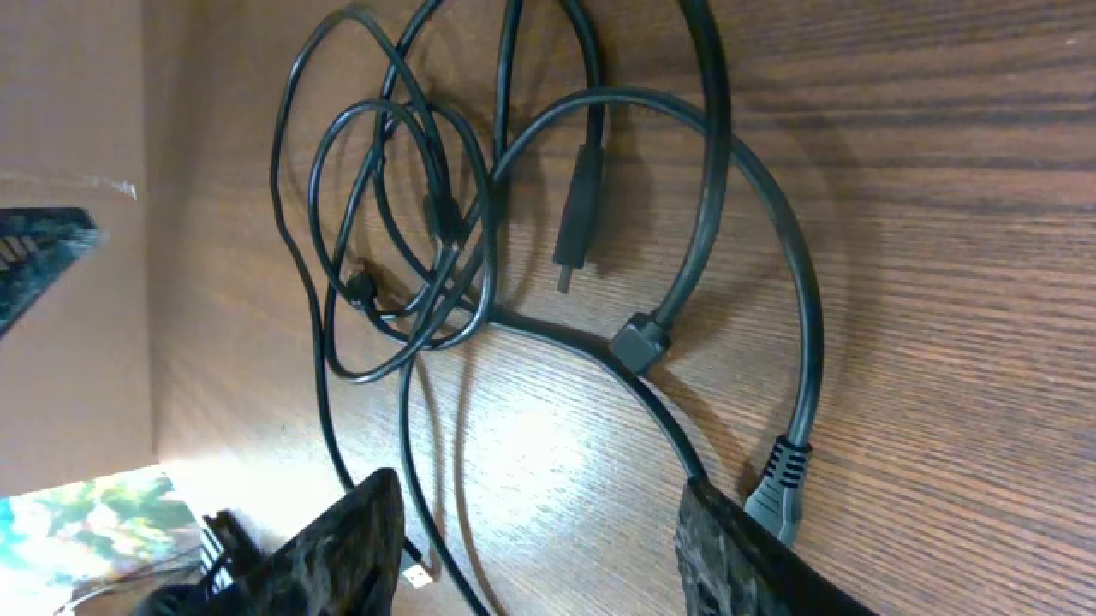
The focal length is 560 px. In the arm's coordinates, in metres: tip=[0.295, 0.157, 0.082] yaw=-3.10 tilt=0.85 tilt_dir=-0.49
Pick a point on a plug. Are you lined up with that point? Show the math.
Plug: at (584, 195)
Spot straight below the gripper: (770, 418)
Error right in the image ≈ -0.061 m
Error up in the image ≈ 0.070 m
Image right, in the arm's axes = (cos(yaw), sin(yaw)) = (cos(-3.10), sin(-3.10)) = (-0.999, -0.042)
Image up, in the arm's axes = (-sin(yaw), cos(yaw)) = (0.042, -0.999)
Move = error right × image right + error up × image up = -0.061 × (-0.999, -0.042) + 0.070 × (0.042, -0.999) = (0.064, -0.067) m
Goal = tip + move = (0.295, 0.157) + (0.064, -0.067) = (0.359, 0.090) m
Distance to move = √(0.064² + (-0.067)²) = 0.093 m
Lined up (within 0.02 m)? 0.093 ≥ 0.02, so no
